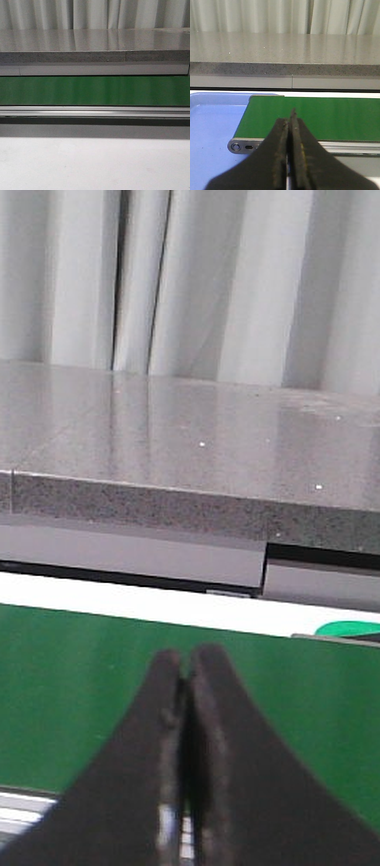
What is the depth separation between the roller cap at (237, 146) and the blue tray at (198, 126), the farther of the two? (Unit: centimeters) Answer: 14.2 centimeters
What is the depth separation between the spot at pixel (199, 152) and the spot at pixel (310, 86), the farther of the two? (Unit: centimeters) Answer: 25.5 centimeters
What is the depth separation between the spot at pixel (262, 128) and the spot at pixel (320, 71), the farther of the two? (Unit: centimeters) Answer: 26.3 centimeters
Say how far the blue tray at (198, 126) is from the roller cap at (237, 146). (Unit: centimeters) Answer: 18.8 centimeters
